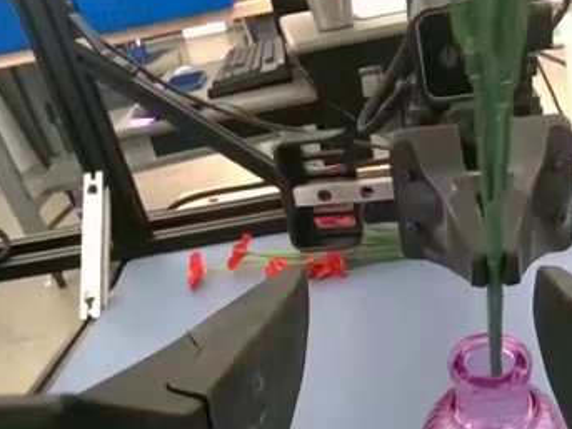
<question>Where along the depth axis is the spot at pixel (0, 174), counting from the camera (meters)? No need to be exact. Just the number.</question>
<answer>2.30</answer>
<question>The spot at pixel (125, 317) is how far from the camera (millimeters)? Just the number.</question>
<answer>527</answer>
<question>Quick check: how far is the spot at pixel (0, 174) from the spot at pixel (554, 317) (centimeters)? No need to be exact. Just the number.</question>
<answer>250</answer>
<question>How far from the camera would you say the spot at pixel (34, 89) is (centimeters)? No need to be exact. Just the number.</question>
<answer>278</answer>
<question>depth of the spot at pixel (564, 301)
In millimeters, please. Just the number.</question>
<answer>84</answer>
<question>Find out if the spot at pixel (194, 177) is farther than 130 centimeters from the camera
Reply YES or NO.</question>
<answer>NO</answer>
